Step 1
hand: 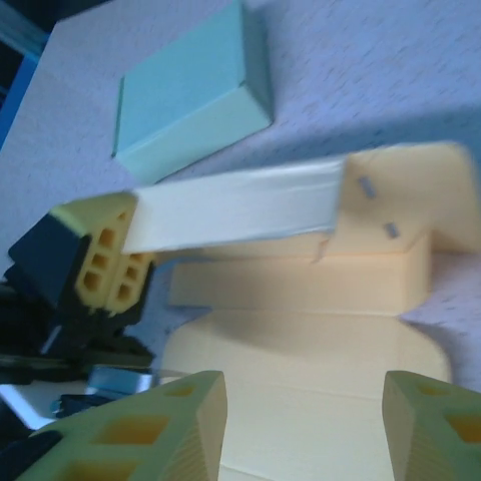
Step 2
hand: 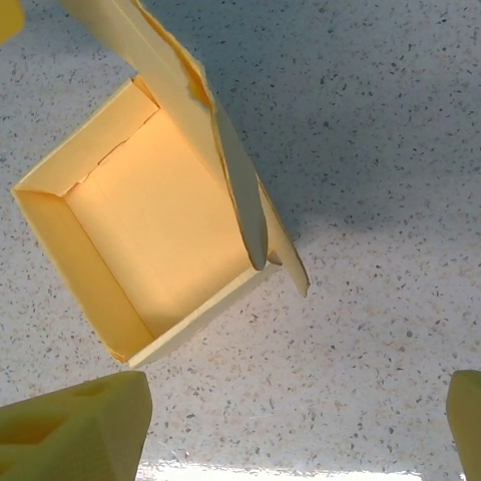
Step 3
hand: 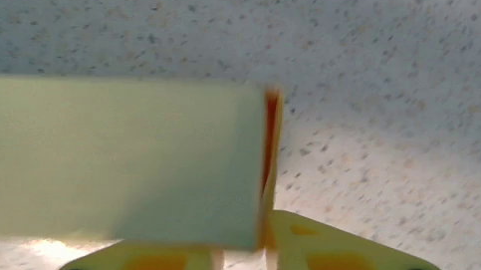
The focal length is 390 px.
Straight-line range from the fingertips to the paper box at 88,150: 1.6 in.
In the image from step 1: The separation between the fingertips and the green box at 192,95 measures 11.5 in.
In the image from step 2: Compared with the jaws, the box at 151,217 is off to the left.
